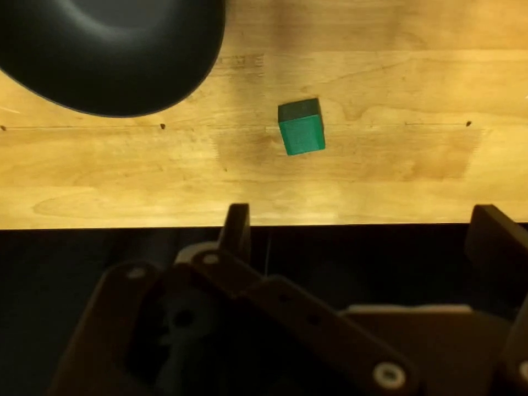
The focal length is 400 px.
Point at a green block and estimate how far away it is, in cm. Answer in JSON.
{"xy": [302, 129], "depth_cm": 37.6}
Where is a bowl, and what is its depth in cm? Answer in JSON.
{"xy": [99, 63], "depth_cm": 32.2}
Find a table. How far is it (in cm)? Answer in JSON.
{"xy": [385, 186], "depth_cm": 46.7}
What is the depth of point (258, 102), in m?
0.388
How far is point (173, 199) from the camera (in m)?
0.477
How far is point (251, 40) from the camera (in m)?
0.346
